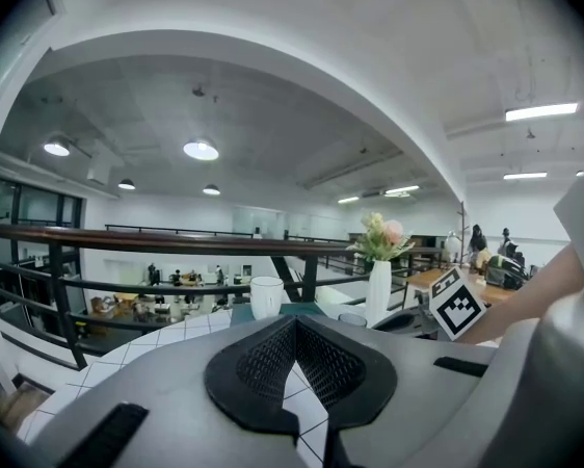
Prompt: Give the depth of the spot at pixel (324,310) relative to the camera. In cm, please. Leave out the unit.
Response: 54.8

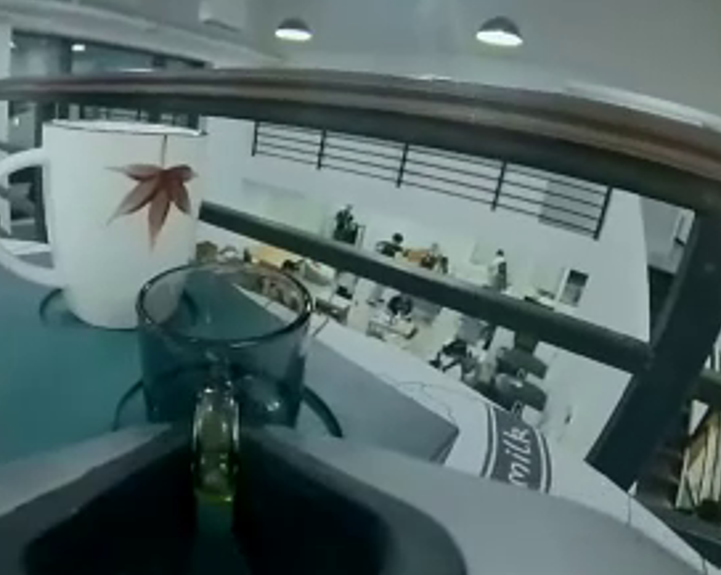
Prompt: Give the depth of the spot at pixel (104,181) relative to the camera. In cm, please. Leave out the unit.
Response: 12.7

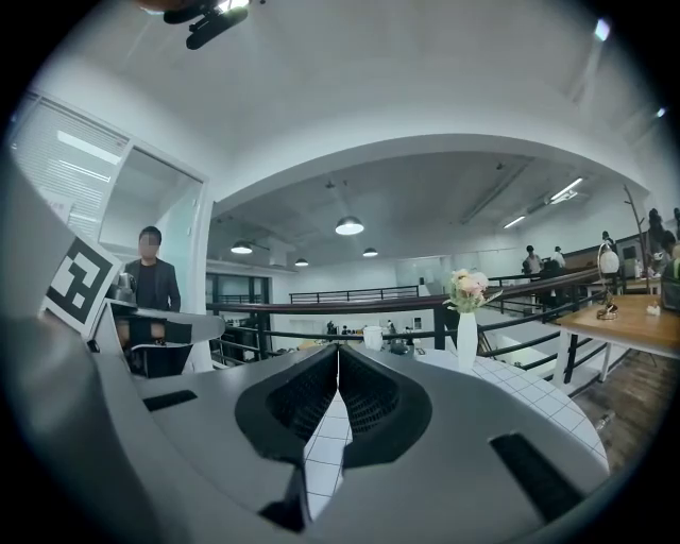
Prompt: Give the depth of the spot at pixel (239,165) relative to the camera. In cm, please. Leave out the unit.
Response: 151.6

